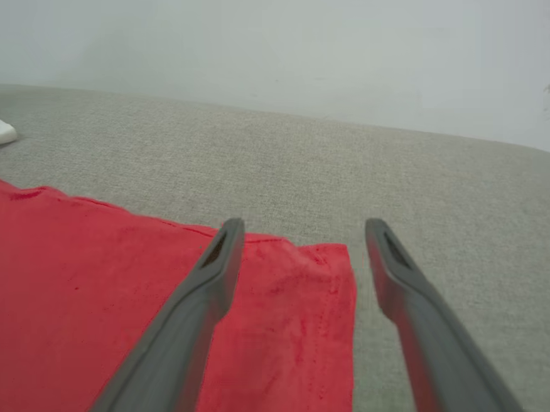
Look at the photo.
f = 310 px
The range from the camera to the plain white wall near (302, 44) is 0.470 metres.
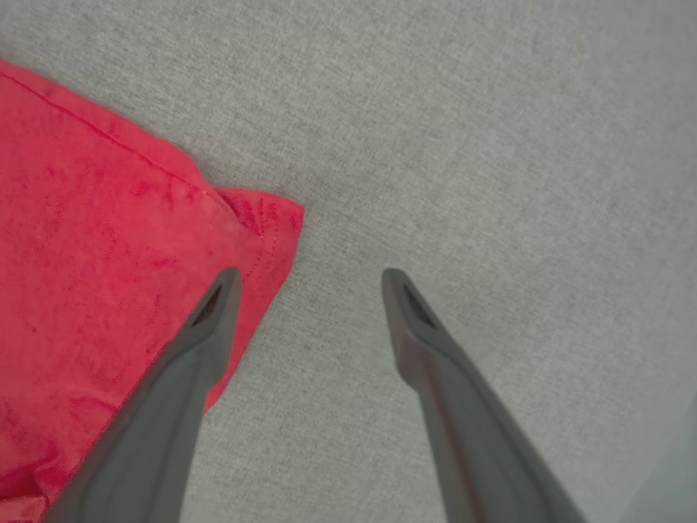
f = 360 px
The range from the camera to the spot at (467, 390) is 0.073 metres.
